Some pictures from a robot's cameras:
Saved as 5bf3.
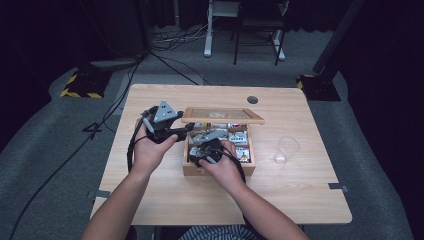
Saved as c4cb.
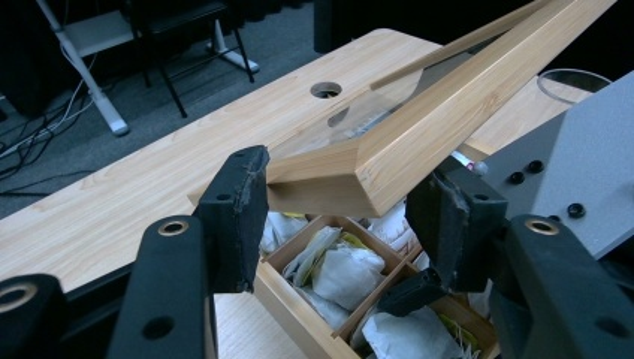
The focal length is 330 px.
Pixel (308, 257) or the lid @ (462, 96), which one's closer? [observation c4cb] the lid @ (462, 96)
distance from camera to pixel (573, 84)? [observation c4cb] approx. 0.351 m
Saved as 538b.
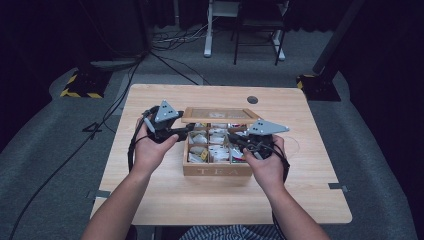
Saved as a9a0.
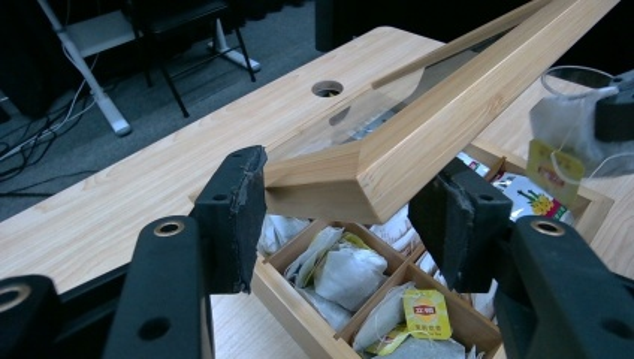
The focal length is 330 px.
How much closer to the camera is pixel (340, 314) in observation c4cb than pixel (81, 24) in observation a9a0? 1.329 m
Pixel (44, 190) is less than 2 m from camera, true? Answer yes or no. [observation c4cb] yes
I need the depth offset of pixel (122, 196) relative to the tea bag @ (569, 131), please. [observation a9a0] approx. 0.235 m
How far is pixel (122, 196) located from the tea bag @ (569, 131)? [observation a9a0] approx. 0.418 m
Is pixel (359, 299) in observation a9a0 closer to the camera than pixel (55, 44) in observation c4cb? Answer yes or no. yes
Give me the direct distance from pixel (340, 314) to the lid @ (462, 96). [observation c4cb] approx. 0.183 m
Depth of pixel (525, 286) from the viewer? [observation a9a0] approx. 0.066 m
